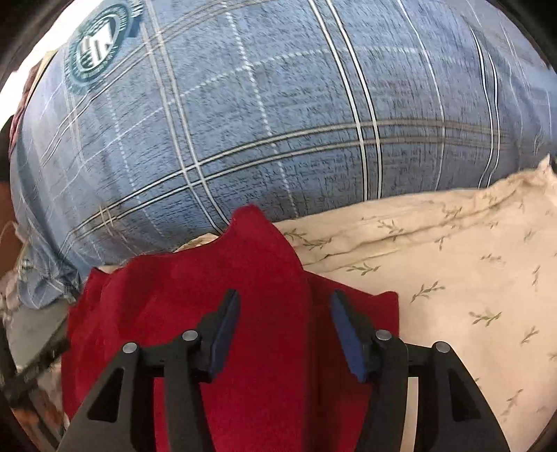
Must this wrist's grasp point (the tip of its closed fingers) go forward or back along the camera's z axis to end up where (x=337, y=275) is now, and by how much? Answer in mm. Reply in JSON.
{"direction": "forward", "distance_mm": 33}

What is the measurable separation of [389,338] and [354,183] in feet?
0.462

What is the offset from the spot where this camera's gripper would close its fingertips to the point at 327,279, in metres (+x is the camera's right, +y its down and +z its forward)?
(0.033, -0.004, 0.030)

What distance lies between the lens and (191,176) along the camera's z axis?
17.8cm

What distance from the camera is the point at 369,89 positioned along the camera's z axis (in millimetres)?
127

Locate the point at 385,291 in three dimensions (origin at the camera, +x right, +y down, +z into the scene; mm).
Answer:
(74, 38, 137)

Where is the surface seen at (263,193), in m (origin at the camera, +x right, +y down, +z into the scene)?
(-0.017, -0.039, 0.187)

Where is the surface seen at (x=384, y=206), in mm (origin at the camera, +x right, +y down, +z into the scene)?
(95, -29, 183)

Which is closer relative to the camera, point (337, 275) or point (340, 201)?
point (337, 275)

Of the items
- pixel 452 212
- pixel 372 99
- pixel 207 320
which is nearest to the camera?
pixel 207 320

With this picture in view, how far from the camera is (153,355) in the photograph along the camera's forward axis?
0.062 m

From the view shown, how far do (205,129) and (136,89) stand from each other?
0.098 metres

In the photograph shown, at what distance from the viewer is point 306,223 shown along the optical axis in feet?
0.661

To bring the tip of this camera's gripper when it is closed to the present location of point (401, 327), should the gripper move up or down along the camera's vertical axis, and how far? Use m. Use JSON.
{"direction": "down", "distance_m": 0.022}

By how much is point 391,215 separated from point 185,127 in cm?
19.9

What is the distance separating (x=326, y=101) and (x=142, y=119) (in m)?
0.170

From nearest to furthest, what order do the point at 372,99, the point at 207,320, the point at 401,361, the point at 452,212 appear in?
1. the point at 401,361
2. the point at 207,320
3. the point at 372,99
4. the point at 452,212

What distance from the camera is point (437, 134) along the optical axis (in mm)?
134

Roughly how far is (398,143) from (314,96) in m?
0.079

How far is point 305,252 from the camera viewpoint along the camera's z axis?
7.33 inches

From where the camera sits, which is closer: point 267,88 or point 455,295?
point 455,295

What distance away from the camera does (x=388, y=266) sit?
14.9cm

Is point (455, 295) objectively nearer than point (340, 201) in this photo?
Yes

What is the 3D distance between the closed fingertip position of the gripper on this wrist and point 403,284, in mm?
86

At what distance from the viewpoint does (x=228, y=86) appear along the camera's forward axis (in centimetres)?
13.7

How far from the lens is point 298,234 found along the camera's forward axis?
19.9 centimetres

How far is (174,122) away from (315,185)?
141mm
